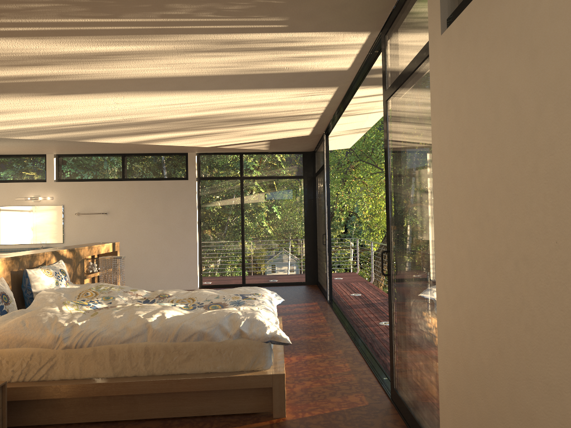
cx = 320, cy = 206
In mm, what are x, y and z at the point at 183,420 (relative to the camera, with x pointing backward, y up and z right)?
(-3018, -1310, -836)

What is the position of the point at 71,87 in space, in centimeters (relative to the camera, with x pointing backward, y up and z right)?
(-336, 81, -169)

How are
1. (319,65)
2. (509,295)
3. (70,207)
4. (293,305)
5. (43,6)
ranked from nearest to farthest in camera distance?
(509,295) < (43,6) < (319,65) < (293,305) < (70,207)

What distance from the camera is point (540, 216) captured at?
1.33 meters

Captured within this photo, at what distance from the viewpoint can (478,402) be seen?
177 cm

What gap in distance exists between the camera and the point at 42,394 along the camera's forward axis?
291 cm

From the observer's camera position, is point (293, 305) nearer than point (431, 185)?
No

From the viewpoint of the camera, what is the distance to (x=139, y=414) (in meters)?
3.03

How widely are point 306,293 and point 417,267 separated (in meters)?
5.66

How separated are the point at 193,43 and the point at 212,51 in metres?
0.20

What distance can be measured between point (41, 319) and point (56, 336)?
0.63ft

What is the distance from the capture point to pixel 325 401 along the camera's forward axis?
3279mm

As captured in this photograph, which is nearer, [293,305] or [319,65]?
[319,65]

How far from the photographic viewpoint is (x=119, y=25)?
2.55m

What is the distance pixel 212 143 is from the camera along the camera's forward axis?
651cm

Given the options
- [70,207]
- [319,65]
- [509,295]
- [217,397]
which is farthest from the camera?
[70,207]

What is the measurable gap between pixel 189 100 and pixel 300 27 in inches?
62.1

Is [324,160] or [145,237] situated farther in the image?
[145,237]

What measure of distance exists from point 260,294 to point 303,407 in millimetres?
1209

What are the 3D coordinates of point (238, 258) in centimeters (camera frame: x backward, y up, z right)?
(-905, -95, -150)

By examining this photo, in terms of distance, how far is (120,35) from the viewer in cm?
267

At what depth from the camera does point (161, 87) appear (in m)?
3.72

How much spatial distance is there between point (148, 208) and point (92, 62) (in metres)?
6.17
